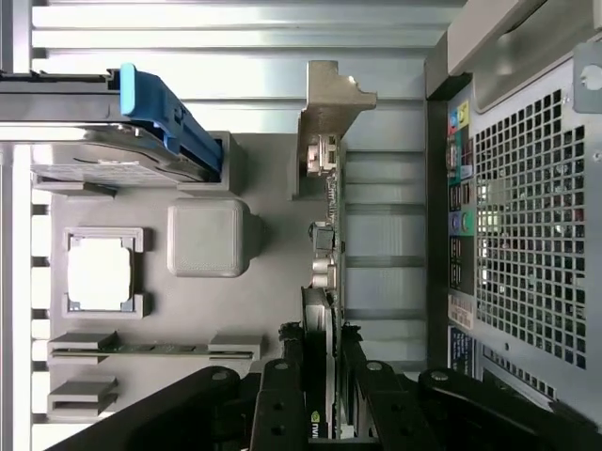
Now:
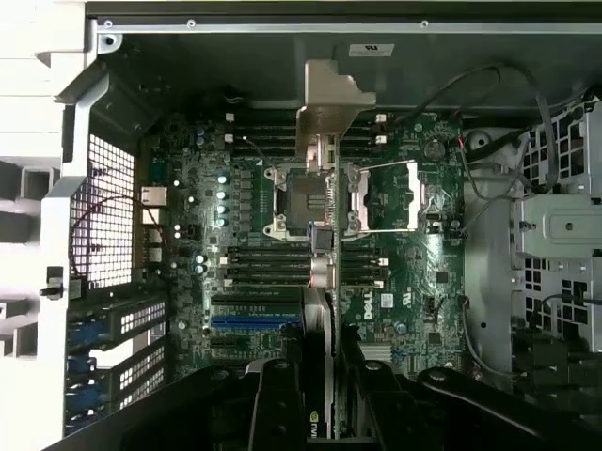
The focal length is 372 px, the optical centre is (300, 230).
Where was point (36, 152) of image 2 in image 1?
[263, 128]
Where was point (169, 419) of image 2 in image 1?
on the gripper
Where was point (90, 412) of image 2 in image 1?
out of view
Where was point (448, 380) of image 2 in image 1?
on the gripper
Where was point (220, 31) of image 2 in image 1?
out of view
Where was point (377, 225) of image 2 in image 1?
out of view
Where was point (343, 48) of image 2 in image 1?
out of view
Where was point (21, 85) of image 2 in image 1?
[237, 32]
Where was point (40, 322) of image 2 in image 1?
out of view
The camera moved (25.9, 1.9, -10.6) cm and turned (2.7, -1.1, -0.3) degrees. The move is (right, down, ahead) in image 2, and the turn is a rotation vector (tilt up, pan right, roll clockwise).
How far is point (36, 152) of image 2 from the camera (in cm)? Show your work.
Match in image 1: (263, 128)
Lens distortion: small
With the camera's turn undone = (263, 128) rotated by (-2.7, 1.1, 0.3) degrees = (271, 147)
Parallax in x = 271 − 36 = 235 px
Pixels from centre = 271 − 300 = -29 px
Depth = (focal length × move right − pixels from centre × move ahead) / parallax = (372 × 25.9 − (-29) × (-10.6)) / 235 = (9634.8 − 307.4) / 235 = 9327.4 / 235 = 39.7 cm
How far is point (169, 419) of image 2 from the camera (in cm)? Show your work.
Match in image 1: it moves with the camera, so can't triangulate
Depth by eye ≈ 8.4 cm
